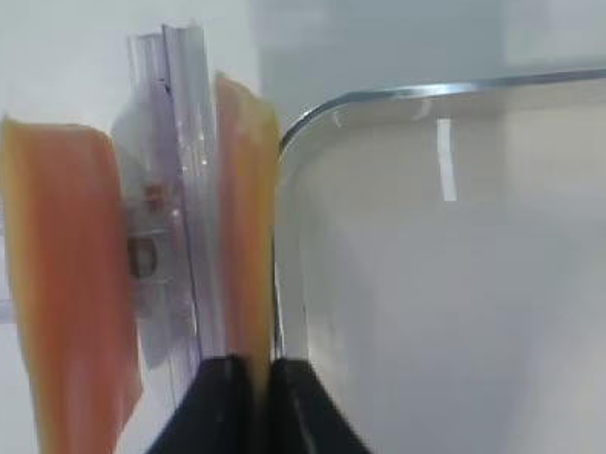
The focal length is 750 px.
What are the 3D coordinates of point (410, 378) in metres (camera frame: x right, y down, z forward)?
(0.035, 0.049, 0.249)

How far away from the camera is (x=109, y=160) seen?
215 mm

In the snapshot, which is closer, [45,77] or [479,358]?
[45,77]

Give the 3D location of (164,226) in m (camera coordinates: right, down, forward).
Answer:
(-0.043, 0.000, 0.231)

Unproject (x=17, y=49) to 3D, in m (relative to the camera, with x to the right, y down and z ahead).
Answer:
(-0.086, -0.053, 0.221)

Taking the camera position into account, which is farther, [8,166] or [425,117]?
[425,117]

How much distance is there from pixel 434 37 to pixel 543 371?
0.112 metres

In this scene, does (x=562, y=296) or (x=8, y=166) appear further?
(x=562, y=296)

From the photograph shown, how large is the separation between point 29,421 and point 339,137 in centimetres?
13.7

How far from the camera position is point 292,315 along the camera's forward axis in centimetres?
23.9

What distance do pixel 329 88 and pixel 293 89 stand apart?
0.035 feet

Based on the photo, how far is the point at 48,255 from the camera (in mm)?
145

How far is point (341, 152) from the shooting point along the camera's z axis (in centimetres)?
23.3

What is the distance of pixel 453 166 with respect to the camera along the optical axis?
23.6 centimetres

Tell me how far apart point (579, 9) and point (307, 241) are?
0.344ft

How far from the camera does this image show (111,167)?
8.47 inches

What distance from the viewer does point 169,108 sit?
225 millimetres

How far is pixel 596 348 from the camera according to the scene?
0.817ft

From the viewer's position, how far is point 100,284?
183mm

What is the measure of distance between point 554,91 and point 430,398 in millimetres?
104

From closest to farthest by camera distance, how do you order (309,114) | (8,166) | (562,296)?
(8,166) → (309,114) → (562,296)

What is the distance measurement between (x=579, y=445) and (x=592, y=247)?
66 millimetres

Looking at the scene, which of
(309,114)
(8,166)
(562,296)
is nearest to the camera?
(8,166)
